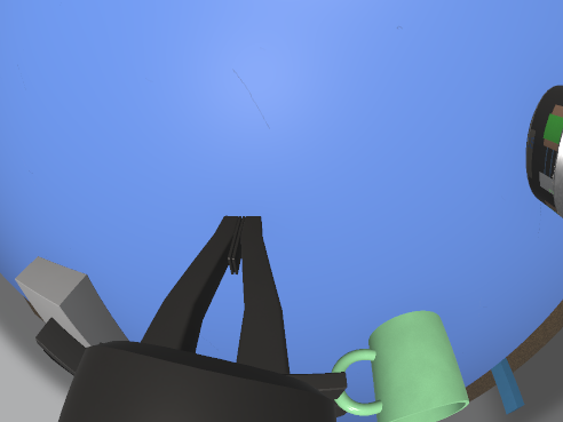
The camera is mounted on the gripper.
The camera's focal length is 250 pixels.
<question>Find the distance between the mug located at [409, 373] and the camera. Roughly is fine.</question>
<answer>The mug located at [409, 373] sits about 5 inches away.</answer>
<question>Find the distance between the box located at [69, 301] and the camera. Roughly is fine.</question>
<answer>The box located at [69, 301] sits about 7 inches away.</answer>
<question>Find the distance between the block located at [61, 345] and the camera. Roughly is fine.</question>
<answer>The block located at [61, 345] sits about 7 inches away.</answer>
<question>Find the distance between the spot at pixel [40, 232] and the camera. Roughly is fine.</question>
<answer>The spot at pixel [40, 232] sits about 7 inches away.</answer>
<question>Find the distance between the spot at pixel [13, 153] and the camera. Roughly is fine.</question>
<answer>The spot at pixel [13, 153] sits about 6 inches away.</answer>
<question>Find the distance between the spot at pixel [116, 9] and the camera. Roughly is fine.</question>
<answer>The spot at pixel [116, 9] sits about 3 inches away.</answer>
